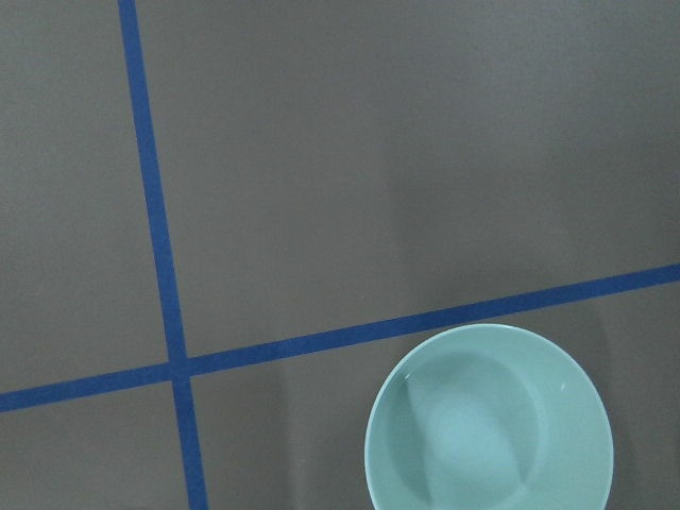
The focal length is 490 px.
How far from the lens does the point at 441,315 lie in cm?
28.4

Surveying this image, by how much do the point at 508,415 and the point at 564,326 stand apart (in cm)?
6.1

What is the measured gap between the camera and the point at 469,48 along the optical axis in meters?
0.302

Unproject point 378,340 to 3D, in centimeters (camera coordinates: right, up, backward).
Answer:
(2.2, -4.7, -28.1)

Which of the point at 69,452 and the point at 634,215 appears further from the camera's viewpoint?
the point at 634,215

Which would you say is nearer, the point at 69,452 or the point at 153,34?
the point at 69,452

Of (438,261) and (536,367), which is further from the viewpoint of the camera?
(438,261)

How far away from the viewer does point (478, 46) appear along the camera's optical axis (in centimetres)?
30.3

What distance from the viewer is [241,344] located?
27.6 cm

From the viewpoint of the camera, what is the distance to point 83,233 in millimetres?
278

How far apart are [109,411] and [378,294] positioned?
0.527 feet

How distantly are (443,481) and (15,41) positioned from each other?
13.87 inches

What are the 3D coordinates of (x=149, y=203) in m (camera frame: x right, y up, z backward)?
(-0.109, 0.031, -0.282)

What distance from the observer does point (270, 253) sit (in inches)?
11.11

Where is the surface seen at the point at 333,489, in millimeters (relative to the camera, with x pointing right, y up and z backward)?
(-4, -127, -270)

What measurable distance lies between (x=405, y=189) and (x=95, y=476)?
23.3 centimetres

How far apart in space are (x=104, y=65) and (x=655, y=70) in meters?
0.335

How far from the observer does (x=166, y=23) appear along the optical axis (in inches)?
11.57

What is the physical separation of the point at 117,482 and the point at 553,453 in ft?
0.772

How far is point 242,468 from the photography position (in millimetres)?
269

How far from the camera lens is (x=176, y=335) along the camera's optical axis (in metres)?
0.275
